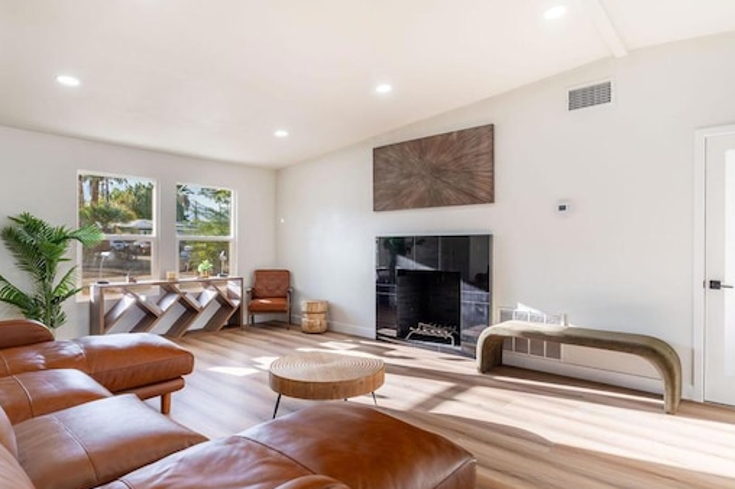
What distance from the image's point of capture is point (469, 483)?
1479 millimetres

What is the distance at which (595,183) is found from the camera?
3.71 metres

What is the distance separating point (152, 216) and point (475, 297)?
410cm

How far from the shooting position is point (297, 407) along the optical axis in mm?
3191

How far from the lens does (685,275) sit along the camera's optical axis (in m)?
3.26

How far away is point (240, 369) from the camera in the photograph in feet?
13.4

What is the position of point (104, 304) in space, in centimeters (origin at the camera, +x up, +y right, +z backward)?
(-70, -305, -509)

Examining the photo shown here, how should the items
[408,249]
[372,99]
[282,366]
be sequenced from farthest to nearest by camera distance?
[408,249], [372,99], [282,366]

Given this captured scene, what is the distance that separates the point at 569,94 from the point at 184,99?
348cm

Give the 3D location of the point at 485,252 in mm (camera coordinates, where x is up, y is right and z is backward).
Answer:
(-81, 1195, -4343)

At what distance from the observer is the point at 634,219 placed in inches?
138

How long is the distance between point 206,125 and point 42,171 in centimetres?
181

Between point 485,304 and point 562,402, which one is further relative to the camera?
point 485,304

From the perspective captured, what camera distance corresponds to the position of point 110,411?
1.82 m

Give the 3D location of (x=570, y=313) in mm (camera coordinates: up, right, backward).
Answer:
(-618, 1830, -3845)

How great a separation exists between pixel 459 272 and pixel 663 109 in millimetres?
2272

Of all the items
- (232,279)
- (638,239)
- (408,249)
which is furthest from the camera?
(232,279)

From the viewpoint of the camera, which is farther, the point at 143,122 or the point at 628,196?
the point at 143,122

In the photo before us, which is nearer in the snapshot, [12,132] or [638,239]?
[638,239]

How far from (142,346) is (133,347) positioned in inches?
2.1

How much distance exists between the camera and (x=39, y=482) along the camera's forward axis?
1313mm

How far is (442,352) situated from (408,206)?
5.53 ft

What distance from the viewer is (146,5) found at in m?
2.60
